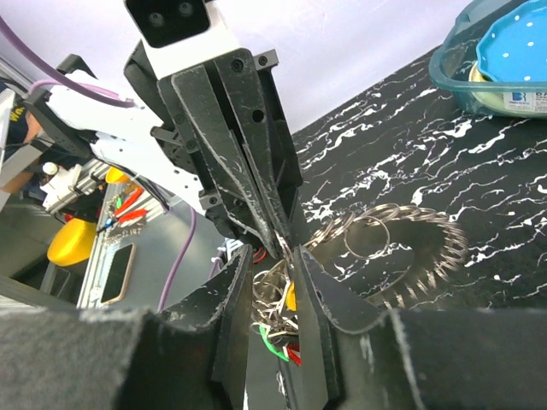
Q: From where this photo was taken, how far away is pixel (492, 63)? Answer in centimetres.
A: 51.9 centimetres or so.
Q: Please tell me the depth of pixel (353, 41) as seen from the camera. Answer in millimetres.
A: 698 millimetres, roughly.
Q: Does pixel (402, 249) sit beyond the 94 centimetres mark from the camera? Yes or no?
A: No
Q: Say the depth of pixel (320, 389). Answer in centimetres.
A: Pixel (320, 389) sits about 7.5 centimetres away.
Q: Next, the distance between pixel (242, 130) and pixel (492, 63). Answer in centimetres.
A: I'd say 51.9 centimetres.
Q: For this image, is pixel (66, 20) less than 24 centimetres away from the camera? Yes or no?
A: No
